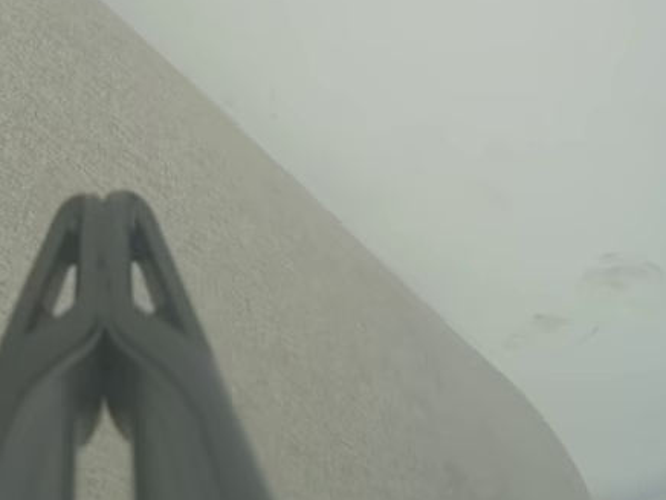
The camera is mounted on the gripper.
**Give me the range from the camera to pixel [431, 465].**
430 mm

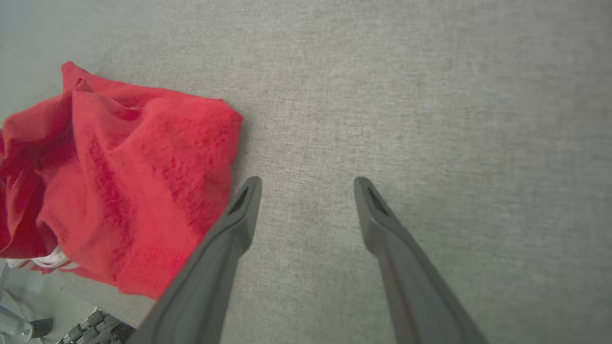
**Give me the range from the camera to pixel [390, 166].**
137 mm

